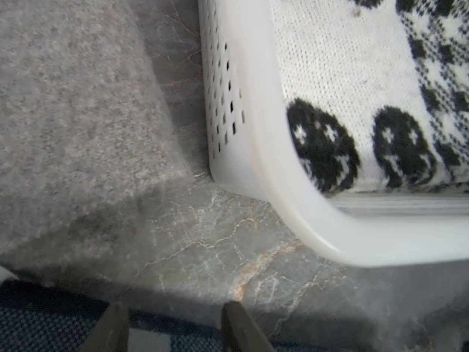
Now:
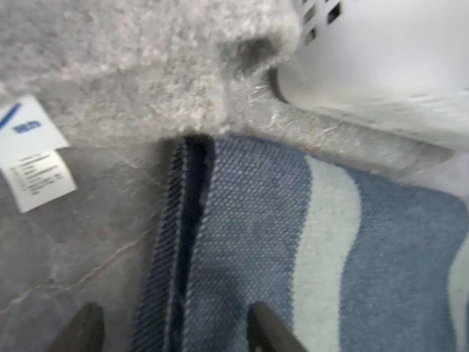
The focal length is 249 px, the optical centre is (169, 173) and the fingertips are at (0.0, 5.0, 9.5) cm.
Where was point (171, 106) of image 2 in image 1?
[84, 248]
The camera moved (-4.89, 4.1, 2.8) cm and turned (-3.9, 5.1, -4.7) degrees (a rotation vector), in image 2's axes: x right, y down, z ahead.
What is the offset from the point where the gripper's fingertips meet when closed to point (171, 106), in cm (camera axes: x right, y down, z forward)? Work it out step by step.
In image 1: (84, 248)
Lens distortion: small, but non-square pixels can throw off triangulation
Depth by eye ≈ 7.8 cm
Right of the camera = (x − centre x) × depth ÷ focal length = (171 − 169) × 7.8 ÷ 249 = 0.1 cm
Down from the camera = (y − centre y) × depth ÷ focal length = (106 − 173) × 7.8 ÷ 249 = -2.1 cm
Offset = (right, down, depth) − fingertips = (0.1, -2.1, 7.8) − (0.0, 5.0, 9.5) = (0.1, -7.1, -1.7) cm
Between the fingers? no
